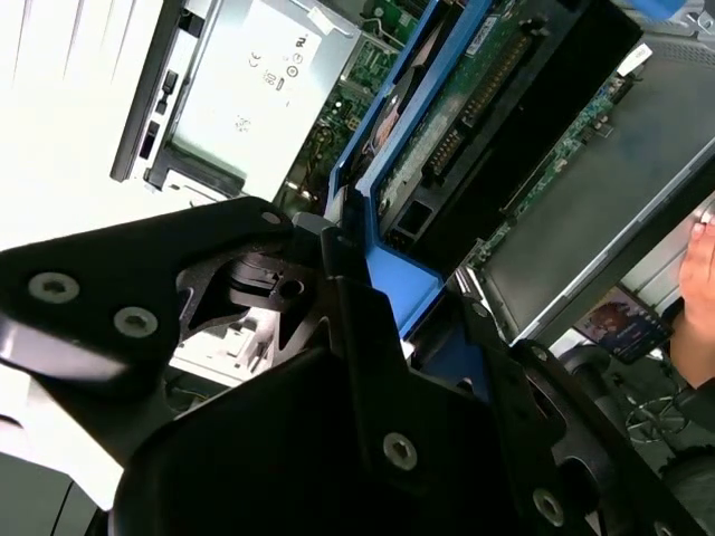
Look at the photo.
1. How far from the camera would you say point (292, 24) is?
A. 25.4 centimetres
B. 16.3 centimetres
A.
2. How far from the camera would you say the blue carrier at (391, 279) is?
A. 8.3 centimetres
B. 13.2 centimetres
B.
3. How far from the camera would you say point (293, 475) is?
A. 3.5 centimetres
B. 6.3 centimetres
B.
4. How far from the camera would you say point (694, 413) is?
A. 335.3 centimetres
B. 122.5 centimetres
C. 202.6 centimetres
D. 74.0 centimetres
D.
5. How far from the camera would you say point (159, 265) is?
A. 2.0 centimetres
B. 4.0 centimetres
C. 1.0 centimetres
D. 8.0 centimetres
D.
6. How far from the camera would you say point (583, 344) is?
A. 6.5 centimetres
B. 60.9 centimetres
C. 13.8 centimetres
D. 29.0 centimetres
B.
